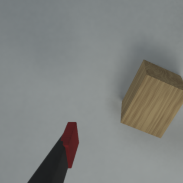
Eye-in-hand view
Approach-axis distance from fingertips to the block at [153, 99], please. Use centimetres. About 3.4 centimetres.
